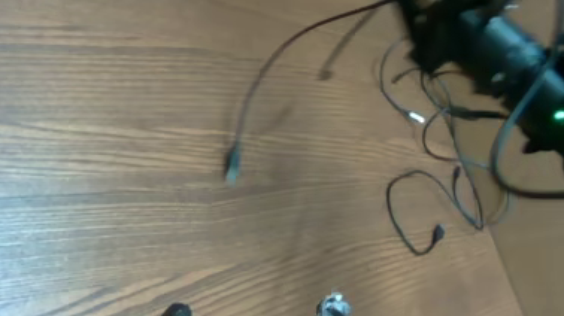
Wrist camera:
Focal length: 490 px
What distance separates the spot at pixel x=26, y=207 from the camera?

Looks like 41 centimetres.

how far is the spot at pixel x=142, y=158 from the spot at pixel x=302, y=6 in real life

It's about 46 centimetres.

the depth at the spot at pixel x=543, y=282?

Roughly 91 centimetres.

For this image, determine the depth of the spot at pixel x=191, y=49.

Approximately 62 centimetres.

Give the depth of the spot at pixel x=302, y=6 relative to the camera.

The spot at pixel x=302, y=6 sits about 84 centimetres away.

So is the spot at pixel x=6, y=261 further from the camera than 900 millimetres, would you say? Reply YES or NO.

NO

